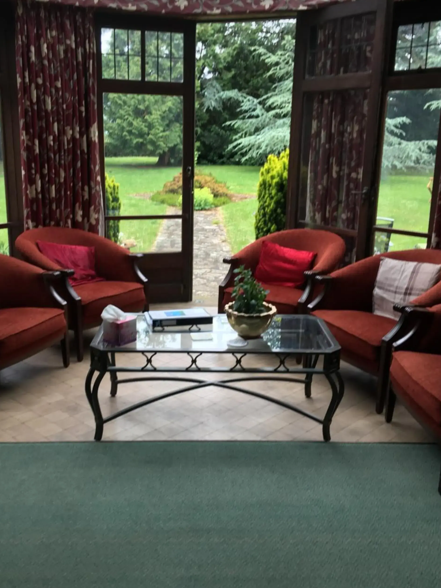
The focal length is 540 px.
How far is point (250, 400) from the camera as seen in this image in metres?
3.27

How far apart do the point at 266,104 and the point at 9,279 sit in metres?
7.41

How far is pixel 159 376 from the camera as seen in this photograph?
134 inches

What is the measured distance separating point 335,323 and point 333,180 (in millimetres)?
1525

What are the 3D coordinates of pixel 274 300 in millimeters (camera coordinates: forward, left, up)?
(3780, -379, -46)

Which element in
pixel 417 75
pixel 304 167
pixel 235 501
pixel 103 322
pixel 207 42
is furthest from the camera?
pixel 207 42

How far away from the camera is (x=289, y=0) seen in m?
4.00

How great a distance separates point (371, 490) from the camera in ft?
8.02

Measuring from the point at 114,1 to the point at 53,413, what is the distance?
303 centimetres

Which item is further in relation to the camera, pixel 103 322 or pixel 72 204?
pixel 72 204

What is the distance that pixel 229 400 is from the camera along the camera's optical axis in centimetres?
327

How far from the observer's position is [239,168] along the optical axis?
33.6ft

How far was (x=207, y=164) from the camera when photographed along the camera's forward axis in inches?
404

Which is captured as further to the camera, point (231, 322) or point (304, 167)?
point (304, 167)

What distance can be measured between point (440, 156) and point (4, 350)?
319 cm

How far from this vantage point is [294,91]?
4491 millimetres

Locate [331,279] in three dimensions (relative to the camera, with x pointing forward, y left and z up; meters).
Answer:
(3.62, -0.74, 0.10)

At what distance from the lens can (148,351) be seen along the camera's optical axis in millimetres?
2751

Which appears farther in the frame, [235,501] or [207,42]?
[207,42]

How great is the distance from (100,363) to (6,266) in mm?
1355

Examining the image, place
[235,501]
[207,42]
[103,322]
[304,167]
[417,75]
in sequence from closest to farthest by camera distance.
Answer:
[235,501] < [103,322] < [417,75] < [304,167] < [207,42]

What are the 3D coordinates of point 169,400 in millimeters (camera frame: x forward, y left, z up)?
(3268, 311, -641)

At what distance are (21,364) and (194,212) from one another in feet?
20.4
